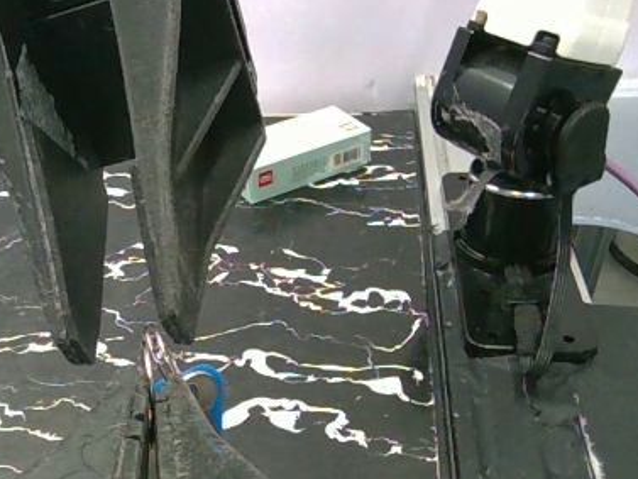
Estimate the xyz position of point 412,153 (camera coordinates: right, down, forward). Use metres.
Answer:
(0.074, -0.071, 0.652)

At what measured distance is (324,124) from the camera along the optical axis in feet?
2.058

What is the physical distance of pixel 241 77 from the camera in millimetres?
206

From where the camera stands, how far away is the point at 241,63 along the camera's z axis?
20.3 centimetres

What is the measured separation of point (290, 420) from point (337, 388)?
3.6 centimetres

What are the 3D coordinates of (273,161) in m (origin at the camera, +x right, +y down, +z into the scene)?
(-0.037, -0.060, 0.578)

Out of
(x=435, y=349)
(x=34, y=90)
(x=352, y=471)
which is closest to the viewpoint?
(x=34, y=90)

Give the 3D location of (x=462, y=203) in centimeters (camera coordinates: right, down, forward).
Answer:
(9.0, -2.2, 51.0)

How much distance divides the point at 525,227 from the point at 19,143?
0.371 m

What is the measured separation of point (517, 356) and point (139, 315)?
229 mm

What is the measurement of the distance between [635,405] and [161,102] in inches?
13.52

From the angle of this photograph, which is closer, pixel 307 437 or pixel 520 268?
pixel 307 437

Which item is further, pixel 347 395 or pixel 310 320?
pixel 310 320

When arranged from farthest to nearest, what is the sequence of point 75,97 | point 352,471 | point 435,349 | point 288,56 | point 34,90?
point 288,56 > point 435,349 > point 352,471 > point 75,97 > point 34,90

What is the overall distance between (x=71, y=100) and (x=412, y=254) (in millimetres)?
361

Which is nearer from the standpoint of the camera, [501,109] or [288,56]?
[501,109]

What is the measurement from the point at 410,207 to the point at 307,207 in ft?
0.250

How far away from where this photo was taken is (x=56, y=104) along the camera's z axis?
0.180 m

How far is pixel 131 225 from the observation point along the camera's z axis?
0.559 metres

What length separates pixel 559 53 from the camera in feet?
1.362

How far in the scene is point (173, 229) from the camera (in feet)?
0.509

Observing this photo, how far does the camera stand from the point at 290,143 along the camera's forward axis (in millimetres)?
603

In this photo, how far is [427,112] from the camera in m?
0.710
